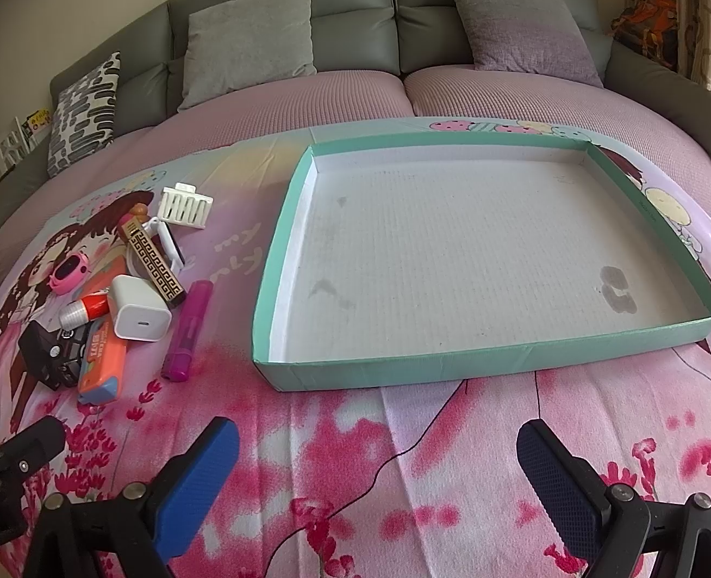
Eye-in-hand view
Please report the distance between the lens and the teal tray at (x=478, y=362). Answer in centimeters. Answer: 14 cm or so.
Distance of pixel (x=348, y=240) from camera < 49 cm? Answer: Yes
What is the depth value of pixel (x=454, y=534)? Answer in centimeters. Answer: Approximately 10 cm.
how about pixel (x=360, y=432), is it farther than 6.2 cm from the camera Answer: Yes
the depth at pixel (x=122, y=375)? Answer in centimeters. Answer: The depth is 19 cm.
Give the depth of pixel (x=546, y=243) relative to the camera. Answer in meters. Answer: It's roughly 0.21 m from the lens.
